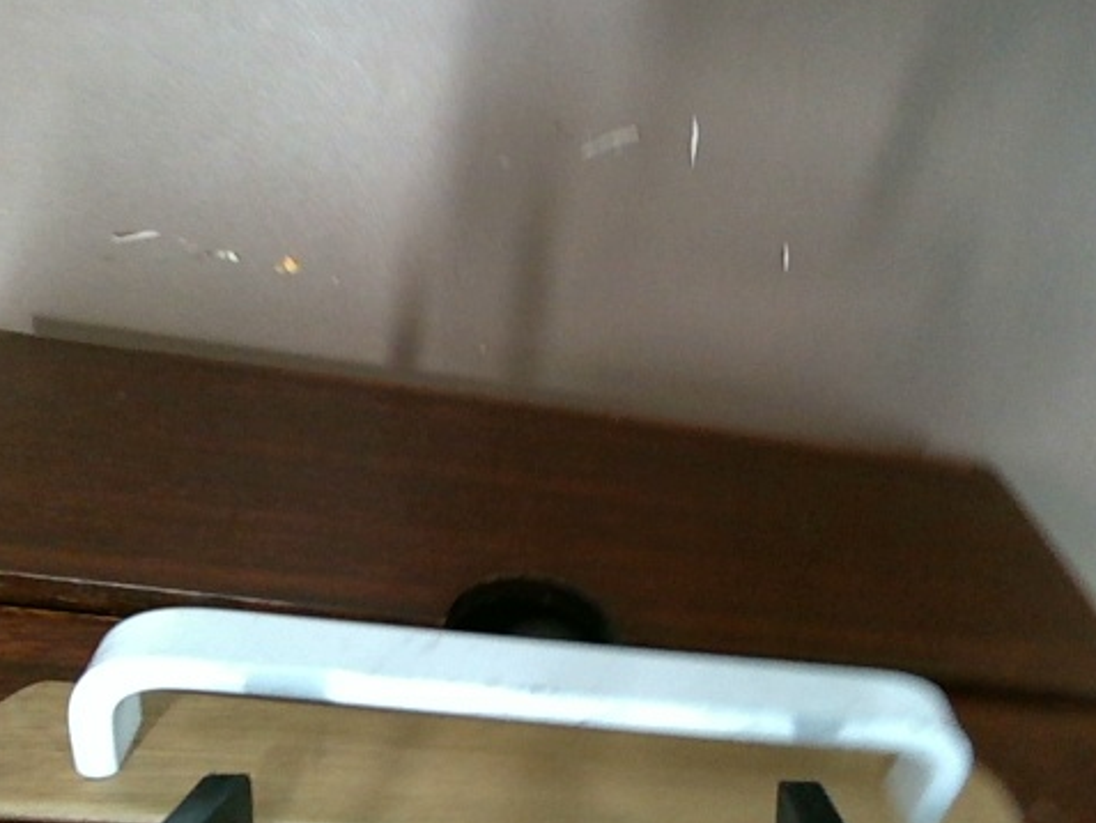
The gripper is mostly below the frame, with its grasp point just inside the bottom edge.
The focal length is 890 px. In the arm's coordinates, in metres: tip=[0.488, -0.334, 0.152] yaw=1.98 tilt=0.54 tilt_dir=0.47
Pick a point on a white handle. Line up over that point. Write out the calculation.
White handle: at (168, 649)
Where the gripper would land: (516, 764)
Offset right in the image ≈ -0.056 m
Offset up in the image ≈ 0.036 m
Image right, in the arm's axes = (cos(yaw), sin(yaw)) = (cos(1.98), sin(1.98)) = (-0.398, 0.917)
Image up, in the arm's axes = (-sin(yaw), cos(yaw)) = (-0.917, -0.398)
Move = offset right * image right + offset up * image up = -0.056 * (-0.398, 0.917) + 0.036 * (-0.917, -0.398) = (-0.011, -0.066) m
Target = tip + move = (0.488, -0.334) + (-0.011, -0.066) = (0.477, -0.400) m
Distance to move = sqrt((-0.011)^2 + (-0.066)^2) = 0.067 m
Lined up before moving (within 0.02 m)? 0.067 >= 0.02, so no
